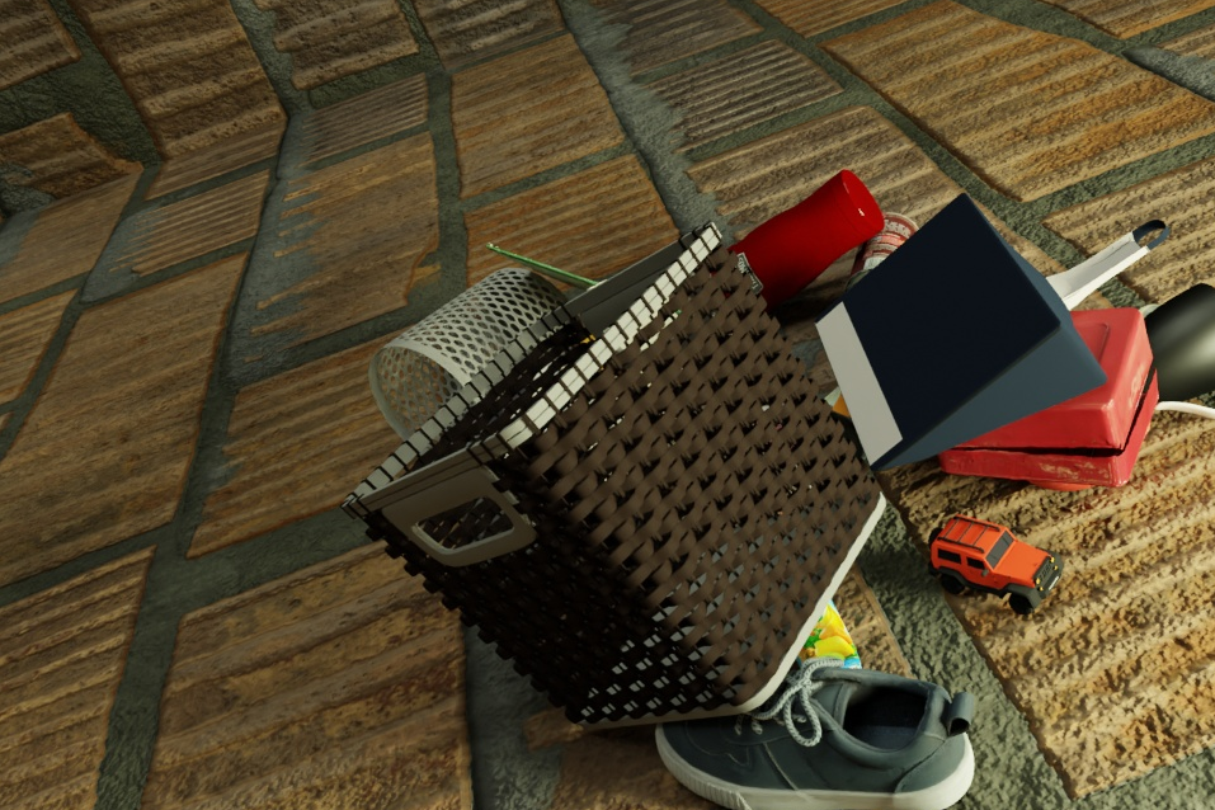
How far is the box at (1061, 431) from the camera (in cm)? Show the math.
Opposite edges: (1136, 309), (981, 476)
Actual size ≈ 18.0 cm
Size in the image = sqrt((1136 - 981)^2 + (476 - 309)^2) = 228 px
Focal length ≈ 1160 px
Distance from the camera = focal length * actual size / size in the image = 1160 * 18.0 / 228 = 91.6 cm
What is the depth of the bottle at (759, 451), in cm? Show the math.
Opposite edges: (760, 402), (760, 501)
Actual size ≈ 9.0 cm
Size in the image = 501 - 402 = 99 px
Distance from the camera = focal length * actual size / size in the image = 1160 * 9.0 / 99 = 105.5 cm
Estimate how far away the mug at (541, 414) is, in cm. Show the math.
Opposite edges: (505, 445), (579, 374)
Actual size ≈ 10.2 cm
Size in the image = sqrt((579 - 505)^2 + (445 - 374)^2) = 103 px
Distance from the camera = focal length * actual size / size in the image = 1160 * 10.2 / 103 = 114.9 cm
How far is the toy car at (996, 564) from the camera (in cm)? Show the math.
Opposite edges: (929, 541), (1059, 580)
Actual size ≈ 10.2 cm
Size in the image = sqrt((1059 - 929)^2 + (580 - 541)^2) = 136 px
Distance from the camera = focal length * actual size / size in the image = 1160 * 10.2 / 136 = 87.0 cm
